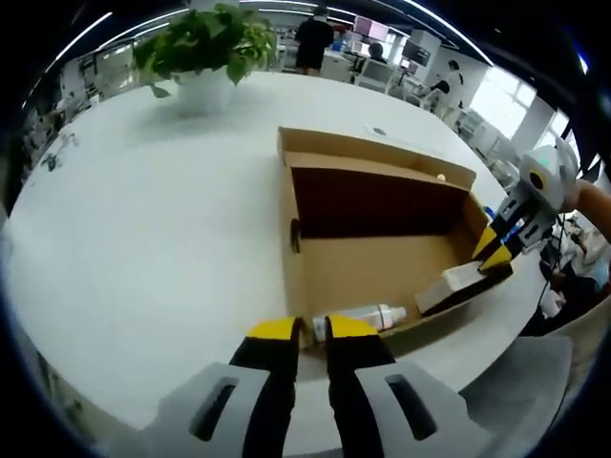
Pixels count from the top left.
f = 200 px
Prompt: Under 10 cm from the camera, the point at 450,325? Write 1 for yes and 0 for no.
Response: 0

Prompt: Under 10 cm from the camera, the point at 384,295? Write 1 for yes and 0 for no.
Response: 0

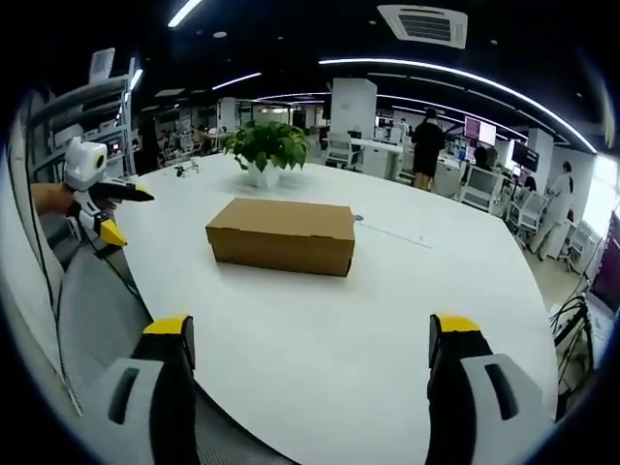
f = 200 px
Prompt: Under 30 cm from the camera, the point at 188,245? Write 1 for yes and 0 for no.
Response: 0

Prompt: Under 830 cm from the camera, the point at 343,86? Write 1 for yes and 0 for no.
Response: 1

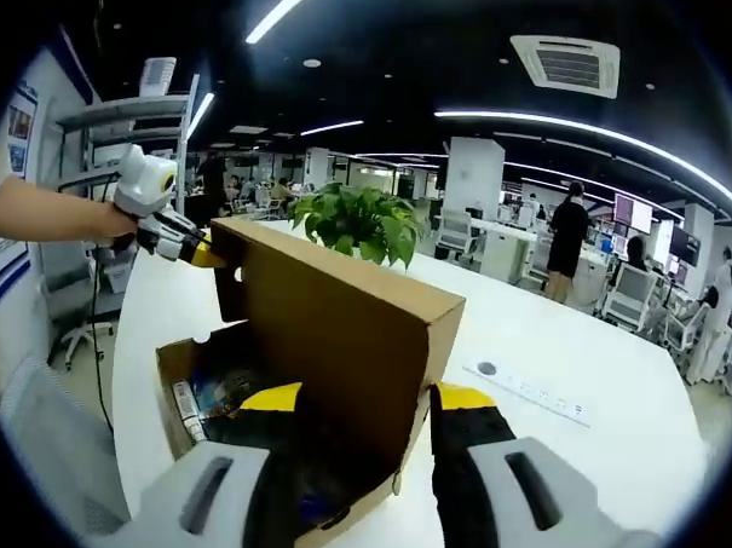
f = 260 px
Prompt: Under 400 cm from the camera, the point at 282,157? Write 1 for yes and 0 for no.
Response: 0

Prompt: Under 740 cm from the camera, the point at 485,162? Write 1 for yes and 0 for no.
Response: 1

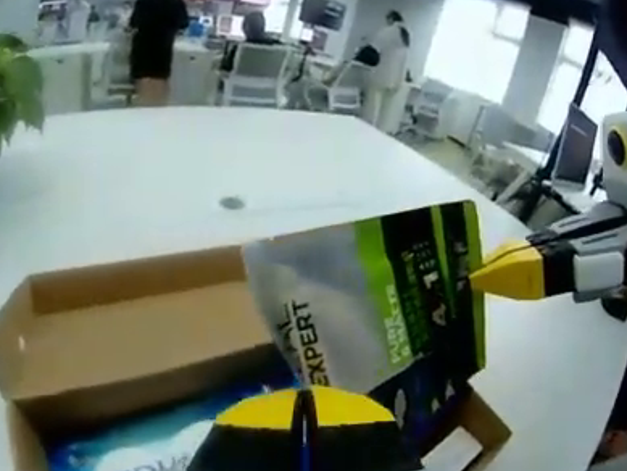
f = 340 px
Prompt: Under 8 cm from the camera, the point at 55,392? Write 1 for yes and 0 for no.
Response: 0

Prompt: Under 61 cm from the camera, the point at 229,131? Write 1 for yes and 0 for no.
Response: 0

